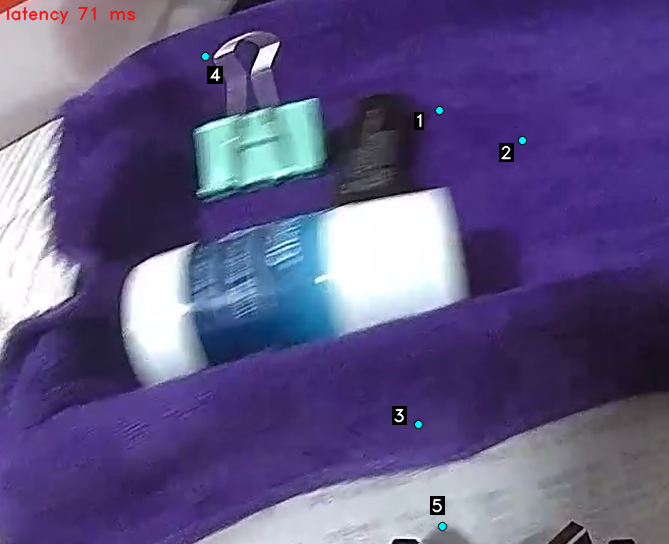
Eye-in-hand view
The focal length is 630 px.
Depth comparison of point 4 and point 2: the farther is point 4.
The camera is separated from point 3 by 125 millimeters.
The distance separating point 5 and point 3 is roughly 23 millimeters.
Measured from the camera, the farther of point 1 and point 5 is point 1.
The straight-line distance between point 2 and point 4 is 144 millimeters.
